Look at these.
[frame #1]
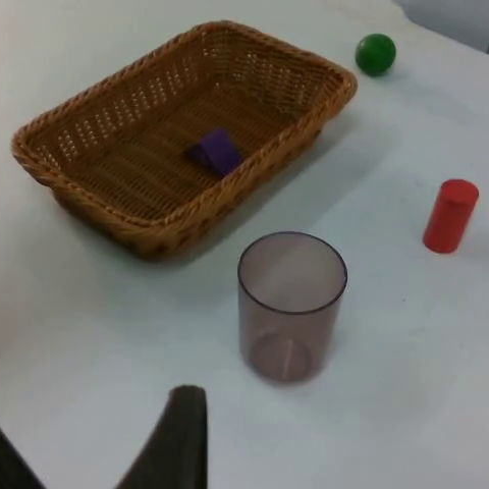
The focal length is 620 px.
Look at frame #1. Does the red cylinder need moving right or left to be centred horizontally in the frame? left
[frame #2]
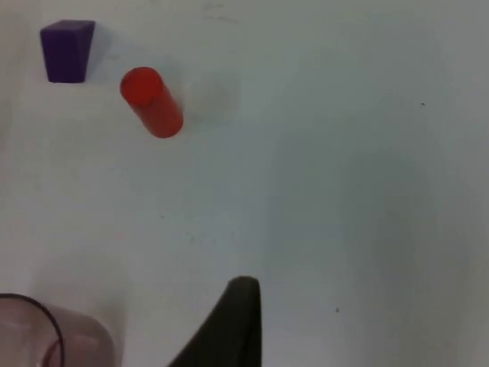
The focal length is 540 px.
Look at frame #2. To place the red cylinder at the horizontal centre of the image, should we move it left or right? right
